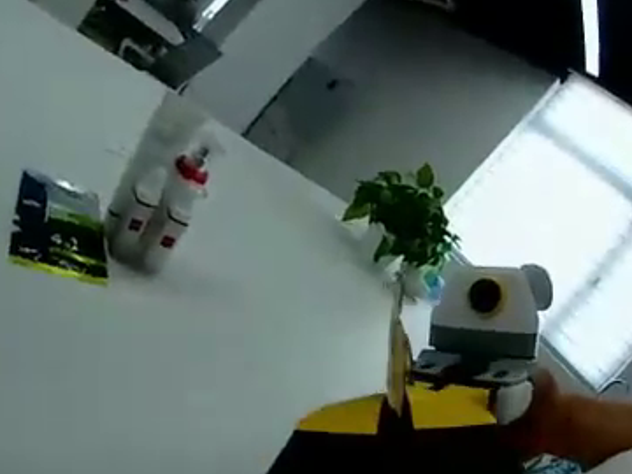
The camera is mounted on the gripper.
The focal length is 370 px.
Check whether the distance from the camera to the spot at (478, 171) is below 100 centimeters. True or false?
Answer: False
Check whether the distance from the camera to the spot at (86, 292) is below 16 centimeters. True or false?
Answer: False
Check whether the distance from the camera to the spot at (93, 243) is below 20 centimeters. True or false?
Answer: False
